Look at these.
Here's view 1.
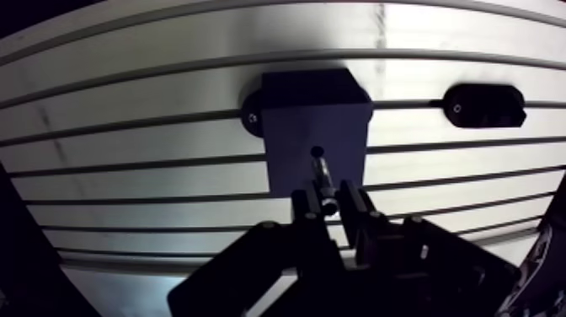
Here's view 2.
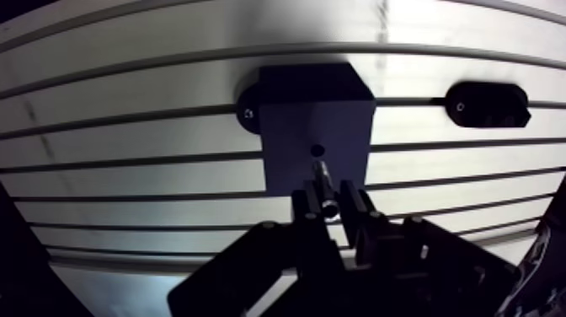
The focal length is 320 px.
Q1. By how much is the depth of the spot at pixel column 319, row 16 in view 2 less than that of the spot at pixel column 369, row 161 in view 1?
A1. 9.4cm

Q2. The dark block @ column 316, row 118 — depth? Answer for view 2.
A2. 20.2cm

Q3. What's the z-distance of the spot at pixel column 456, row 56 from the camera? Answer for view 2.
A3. 24.3cm

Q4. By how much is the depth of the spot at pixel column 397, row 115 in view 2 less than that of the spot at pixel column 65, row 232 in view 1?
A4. 12.0cm

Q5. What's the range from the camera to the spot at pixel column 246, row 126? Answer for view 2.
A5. 26.8cm

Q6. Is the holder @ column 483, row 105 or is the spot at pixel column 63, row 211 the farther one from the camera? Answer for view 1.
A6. the spot at pixel column 63, row 211

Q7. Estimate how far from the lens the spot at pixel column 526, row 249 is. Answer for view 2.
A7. 40.1cm

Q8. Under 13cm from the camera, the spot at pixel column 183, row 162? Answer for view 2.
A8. no

